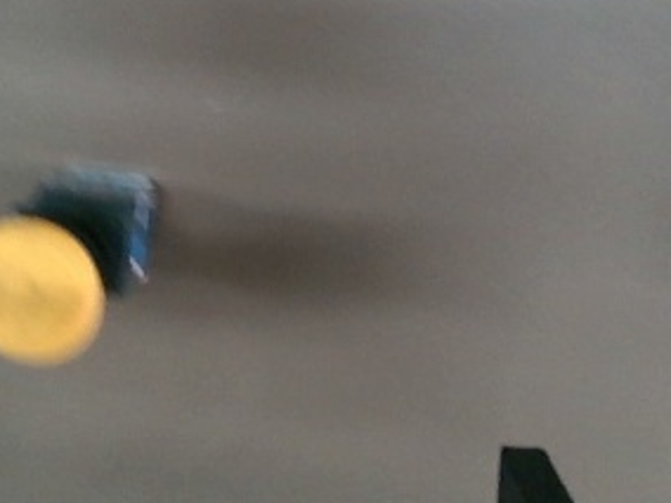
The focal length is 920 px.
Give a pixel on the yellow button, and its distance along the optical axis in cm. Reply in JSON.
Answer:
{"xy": [31, 289], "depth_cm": 24.3}

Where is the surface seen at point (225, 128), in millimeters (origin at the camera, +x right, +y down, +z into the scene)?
(-38, -42, 309)

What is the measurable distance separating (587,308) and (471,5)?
117 mm

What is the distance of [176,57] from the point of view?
300 millimetres

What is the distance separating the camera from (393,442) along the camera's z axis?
13.87 inches

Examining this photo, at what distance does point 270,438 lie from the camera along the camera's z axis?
13.79 inches

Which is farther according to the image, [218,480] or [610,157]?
[218,480]

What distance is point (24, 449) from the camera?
1.148 ft

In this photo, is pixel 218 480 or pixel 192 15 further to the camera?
pixel 218 480

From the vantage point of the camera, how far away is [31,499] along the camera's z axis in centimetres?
35.7

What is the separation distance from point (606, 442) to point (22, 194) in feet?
0.760

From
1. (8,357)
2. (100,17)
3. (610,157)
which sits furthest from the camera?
(8,357)

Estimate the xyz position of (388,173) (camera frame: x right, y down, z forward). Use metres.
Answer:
(0.018, -0.027, 0.316)

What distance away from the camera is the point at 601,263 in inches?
12.99

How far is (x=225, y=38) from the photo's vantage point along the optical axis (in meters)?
0.299

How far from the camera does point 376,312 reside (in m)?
0.334

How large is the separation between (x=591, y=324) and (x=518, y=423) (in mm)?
46

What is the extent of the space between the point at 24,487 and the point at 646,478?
23.5 cm
